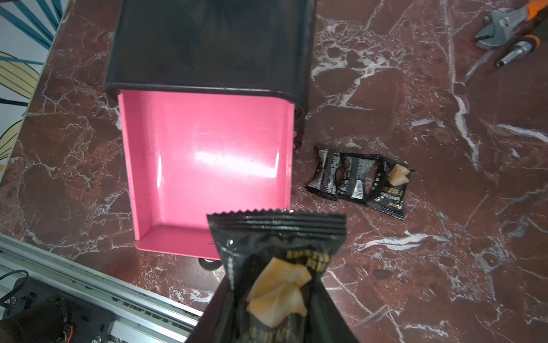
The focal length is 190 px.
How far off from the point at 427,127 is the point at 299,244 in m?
0.35

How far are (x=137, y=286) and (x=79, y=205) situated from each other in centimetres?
18.3

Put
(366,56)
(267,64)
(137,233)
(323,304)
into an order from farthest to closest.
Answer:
(366,56) → (137,233) → (267,64) → (323,304)

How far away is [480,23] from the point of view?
321 millimetres

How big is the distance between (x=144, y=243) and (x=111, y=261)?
20.4cm

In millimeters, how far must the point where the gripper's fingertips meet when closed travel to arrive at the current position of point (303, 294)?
25

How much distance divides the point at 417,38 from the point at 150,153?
0.45 meters

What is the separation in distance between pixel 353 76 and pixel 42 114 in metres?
0.62

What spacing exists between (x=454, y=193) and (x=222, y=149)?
1.136ft

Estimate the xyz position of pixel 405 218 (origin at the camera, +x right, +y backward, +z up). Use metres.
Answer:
(0.209, -0.295, -0.071)

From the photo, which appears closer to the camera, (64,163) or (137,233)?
(137,233)

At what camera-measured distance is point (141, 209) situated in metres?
0.22

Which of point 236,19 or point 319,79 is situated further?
point 319,79

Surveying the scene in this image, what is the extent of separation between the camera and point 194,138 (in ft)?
0.72

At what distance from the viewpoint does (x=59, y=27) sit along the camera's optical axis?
1.403ft

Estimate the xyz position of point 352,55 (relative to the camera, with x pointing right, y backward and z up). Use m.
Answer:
(0.147, -0.339, 0.187)

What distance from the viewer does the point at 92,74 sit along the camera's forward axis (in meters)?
0.40

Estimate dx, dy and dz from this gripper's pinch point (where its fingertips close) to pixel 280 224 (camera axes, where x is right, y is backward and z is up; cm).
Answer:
(0.4, 2.1, 3.1)

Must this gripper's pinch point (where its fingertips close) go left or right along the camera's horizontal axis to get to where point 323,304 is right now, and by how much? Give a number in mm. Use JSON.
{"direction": "right", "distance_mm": 19}

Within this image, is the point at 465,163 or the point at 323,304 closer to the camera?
the point at 323,304

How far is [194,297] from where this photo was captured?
1.037ft

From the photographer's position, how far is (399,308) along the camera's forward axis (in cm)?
28.0

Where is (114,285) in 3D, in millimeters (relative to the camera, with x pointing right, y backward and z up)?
(-272, -338, -191)

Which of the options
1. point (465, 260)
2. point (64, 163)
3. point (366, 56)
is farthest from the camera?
point (64, 163)

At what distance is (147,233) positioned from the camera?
0.23 meters

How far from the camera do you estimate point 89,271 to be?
346 mm

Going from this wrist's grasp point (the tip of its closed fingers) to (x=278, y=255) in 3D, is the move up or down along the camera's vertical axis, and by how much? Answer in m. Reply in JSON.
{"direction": "up", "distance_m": 0.021}
